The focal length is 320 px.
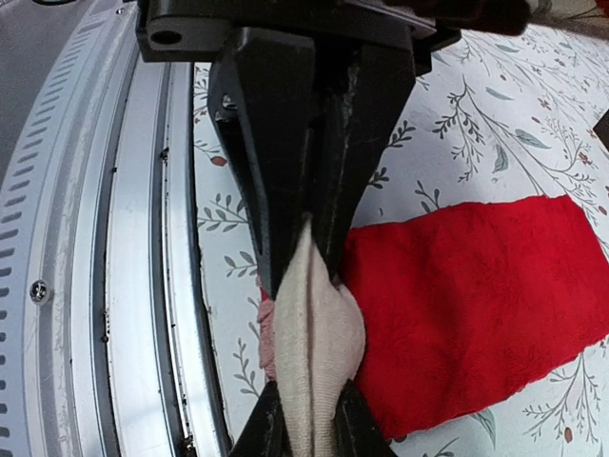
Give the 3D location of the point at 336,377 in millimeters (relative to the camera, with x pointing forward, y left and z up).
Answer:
(77, -8, -39)

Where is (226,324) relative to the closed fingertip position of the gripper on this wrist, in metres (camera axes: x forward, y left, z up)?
(0.022, 0.031, 0.016)

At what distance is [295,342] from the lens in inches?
3.06

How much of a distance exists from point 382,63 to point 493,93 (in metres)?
0.180

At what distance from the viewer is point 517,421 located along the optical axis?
0.324ft

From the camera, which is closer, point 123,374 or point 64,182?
point 123,374

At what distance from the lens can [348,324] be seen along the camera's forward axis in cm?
8.9

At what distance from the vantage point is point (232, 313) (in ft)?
0.386

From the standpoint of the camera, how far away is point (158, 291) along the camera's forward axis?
4.74 inches

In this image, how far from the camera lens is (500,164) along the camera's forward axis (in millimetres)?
164

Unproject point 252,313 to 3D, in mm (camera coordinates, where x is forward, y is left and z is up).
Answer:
(118, 20, -33)

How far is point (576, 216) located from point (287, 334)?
6.50 inches

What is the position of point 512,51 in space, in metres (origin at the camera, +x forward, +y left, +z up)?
(0.244, -0.204, 0.172)

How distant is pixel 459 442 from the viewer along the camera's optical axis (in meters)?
0.096

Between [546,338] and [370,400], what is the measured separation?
79mm

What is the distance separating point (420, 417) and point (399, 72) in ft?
0.352

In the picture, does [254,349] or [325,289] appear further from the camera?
[254,349]

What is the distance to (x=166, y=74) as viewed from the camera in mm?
186

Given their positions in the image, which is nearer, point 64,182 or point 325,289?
point 325,289

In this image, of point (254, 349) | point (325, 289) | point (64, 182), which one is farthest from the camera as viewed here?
point (64, 182)

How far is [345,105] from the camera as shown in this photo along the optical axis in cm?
8.1

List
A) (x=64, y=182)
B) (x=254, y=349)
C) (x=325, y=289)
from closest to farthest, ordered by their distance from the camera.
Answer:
(x=325, y=289)
(x=254, y=349)
(x=64, y=182)

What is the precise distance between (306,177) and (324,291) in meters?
0.033

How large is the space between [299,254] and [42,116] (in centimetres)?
21.2

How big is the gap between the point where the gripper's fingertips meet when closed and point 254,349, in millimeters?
28

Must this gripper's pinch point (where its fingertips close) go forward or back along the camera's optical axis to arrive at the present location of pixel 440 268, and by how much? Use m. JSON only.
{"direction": "forward", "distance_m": 0.022}

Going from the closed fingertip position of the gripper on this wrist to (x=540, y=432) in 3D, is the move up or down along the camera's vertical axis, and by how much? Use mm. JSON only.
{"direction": "down", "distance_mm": 38}
